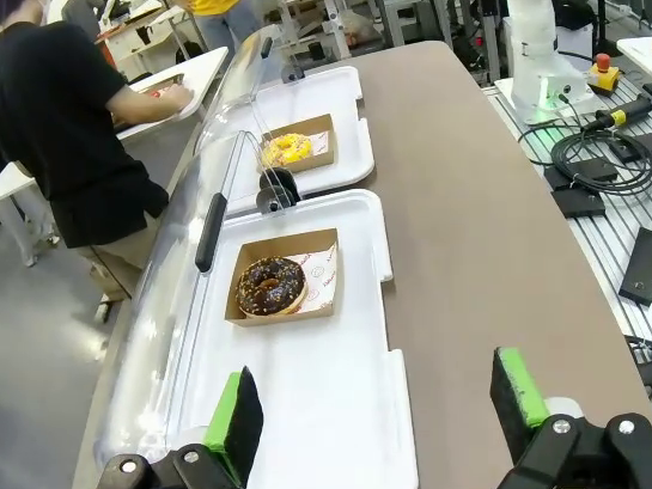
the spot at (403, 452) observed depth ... 36.4cm
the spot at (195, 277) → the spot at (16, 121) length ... 70.0cm
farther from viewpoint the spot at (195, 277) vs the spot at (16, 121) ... the spot at (16, 121)
